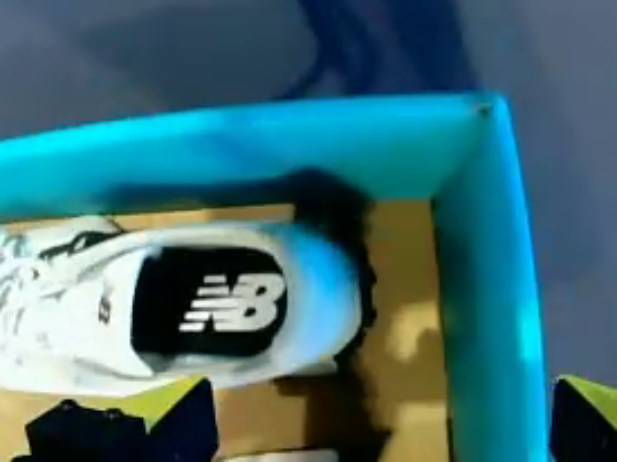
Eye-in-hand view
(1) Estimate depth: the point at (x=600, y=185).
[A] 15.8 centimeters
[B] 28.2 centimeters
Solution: [B] 28.2 centimeters
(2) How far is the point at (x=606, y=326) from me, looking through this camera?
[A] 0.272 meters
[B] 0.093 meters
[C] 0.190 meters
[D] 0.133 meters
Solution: [A] 0.272 meters
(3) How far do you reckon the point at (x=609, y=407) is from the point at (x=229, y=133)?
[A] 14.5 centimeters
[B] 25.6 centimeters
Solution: [A] 14.5 centimeters
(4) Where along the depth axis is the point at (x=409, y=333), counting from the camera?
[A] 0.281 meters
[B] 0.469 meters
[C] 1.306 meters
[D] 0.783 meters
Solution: [A] 0.281 meters
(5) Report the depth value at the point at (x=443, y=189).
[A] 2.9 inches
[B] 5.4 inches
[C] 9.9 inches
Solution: [C] 9.9 inches
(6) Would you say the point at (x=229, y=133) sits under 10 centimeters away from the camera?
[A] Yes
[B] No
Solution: [B] No
